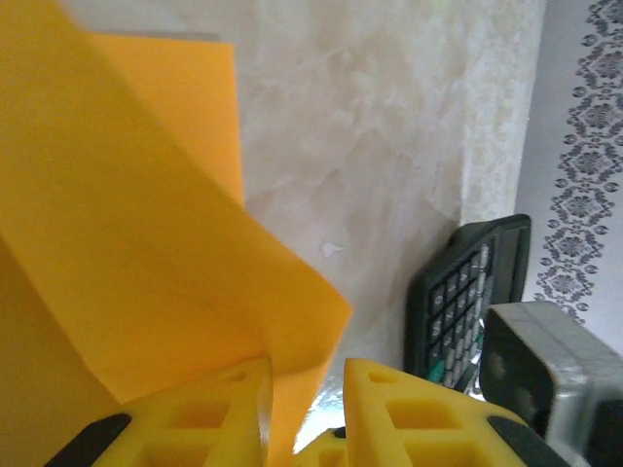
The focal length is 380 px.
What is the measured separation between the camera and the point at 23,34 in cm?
6.2

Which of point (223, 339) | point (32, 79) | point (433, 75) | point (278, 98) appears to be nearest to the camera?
point (32, 79)

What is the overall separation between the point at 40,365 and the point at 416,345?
0.207 metres

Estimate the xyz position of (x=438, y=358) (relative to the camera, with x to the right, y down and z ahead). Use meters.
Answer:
(0.090, 0.082, 0.256)

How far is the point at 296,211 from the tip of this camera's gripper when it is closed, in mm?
56

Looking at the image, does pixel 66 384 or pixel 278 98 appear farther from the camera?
pixel 278 98

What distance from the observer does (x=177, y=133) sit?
8.6 cm

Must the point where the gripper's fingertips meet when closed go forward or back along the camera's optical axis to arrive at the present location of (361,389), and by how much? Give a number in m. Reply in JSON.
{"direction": "back", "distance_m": 0.020}

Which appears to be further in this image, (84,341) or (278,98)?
(278,98)

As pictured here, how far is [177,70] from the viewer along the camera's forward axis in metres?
0.084

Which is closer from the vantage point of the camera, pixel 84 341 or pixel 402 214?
pixel 84 341

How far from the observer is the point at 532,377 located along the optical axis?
11.8 centimetres

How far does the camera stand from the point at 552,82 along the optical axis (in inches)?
19.47

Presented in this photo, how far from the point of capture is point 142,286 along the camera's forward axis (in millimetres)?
81

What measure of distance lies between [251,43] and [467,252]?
0.677 ft

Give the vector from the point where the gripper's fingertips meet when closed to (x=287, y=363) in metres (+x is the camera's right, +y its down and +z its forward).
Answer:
(-0.005, -0.001, 0.007)

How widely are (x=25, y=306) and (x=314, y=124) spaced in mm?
95

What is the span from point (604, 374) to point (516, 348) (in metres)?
0.025

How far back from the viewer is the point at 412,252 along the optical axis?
22.6 centimetres

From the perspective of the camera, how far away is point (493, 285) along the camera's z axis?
0.991 ft

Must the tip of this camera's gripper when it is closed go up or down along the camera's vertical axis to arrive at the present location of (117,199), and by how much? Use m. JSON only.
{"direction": "up", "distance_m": 0.041}

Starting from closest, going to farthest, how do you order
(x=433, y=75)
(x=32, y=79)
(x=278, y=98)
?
(x=32, y=79), (x=278, y=98), (x=433, y=75)

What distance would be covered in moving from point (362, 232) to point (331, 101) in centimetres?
6.0

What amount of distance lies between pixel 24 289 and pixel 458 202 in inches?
10.85

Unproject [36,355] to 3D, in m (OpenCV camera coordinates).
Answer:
(-0.051, 0.023, 0.072)

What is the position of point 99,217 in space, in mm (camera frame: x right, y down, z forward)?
(-40, -4, 73)

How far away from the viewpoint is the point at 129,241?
77 millimetres
